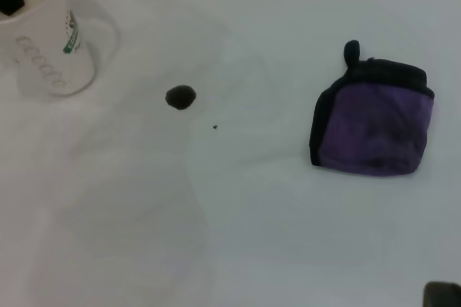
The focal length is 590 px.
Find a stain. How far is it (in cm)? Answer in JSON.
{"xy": [180, 97], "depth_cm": 61.3}
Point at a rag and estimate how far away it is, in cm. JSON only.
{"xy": [373, 123], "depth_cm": 55.9}
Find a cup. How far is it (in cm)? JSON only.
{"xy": [44, 25], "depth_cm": 54.2}
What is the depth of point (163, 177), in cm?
56.0
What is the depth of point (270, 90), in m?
0.611
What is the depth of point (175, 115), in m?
0.600
